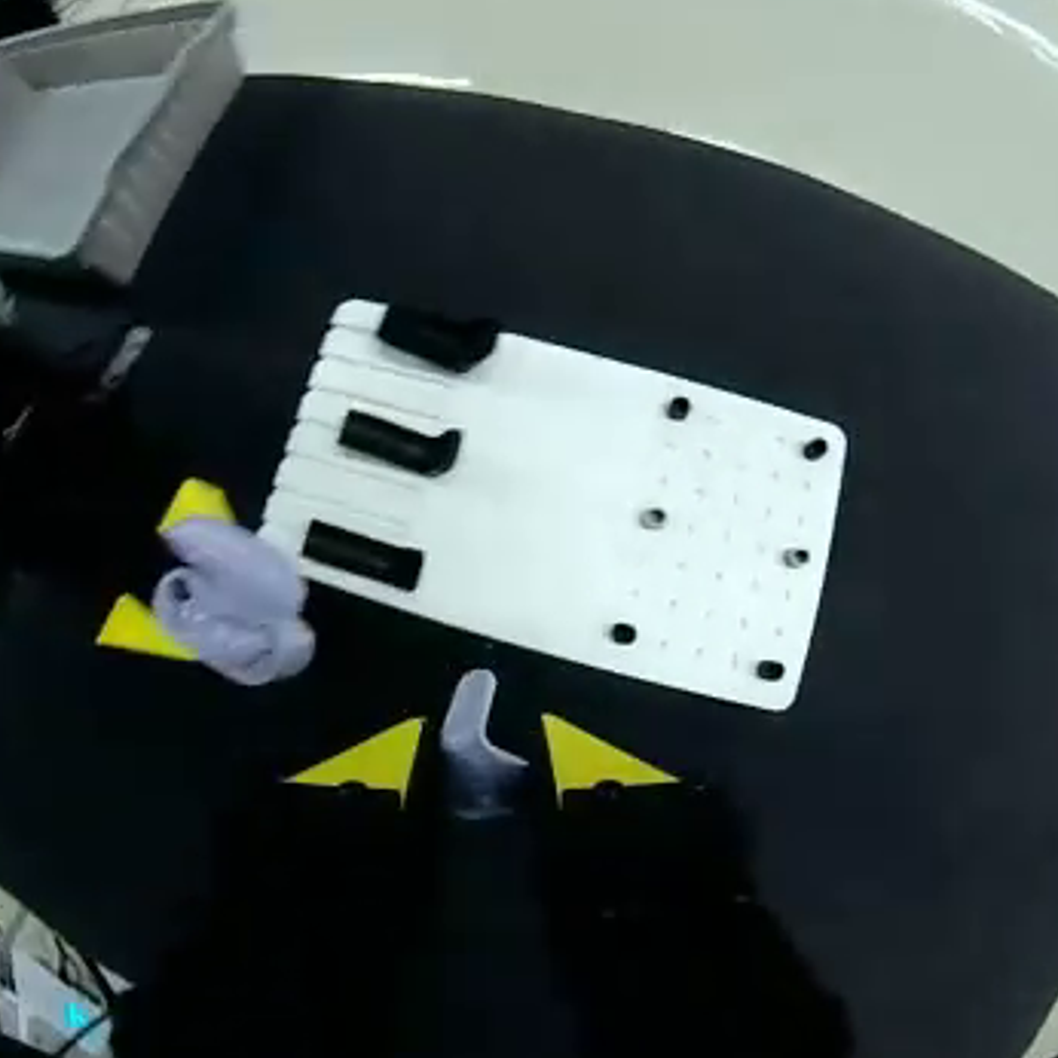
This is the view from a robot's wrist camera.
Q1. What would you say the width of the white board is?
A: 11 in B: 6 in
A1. B

